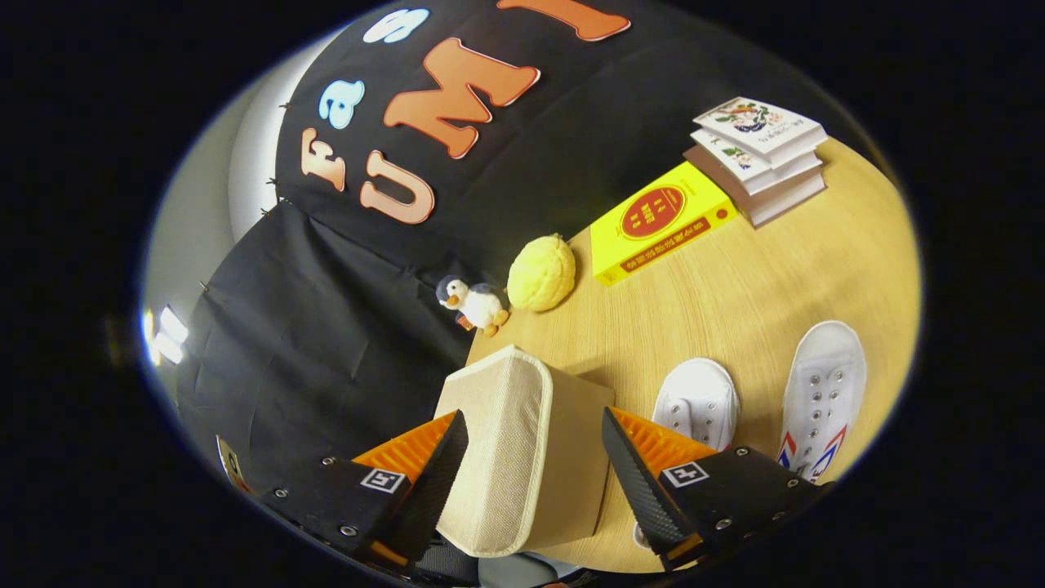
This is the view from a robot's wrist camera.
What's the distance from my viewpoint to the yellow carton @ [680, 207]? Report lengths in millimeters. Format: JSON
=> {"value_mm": 361}
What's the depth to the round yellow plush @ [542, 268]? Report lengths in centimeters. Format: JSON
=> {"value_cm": 51}
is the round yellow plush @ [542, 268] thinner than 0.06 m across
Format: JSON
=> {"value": false}
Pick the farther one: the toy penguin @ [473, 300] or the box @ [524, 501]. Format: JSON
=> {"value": "toy penguin"}
